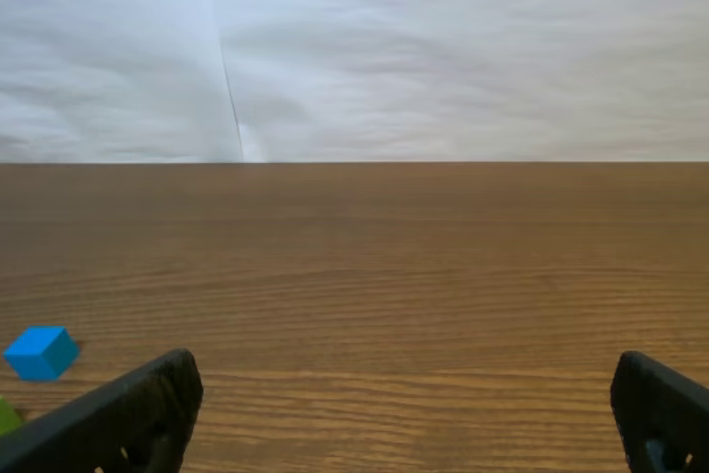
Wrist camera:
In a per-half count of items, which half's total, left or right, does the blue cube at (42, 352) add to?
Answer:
left
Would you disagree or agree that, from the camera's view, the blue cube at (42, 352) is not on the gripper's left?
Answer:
disagree
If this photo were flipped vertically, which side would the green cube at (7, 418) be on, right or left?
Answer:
left
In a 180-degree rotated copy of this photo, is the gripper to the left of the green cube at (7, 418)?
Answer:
yes
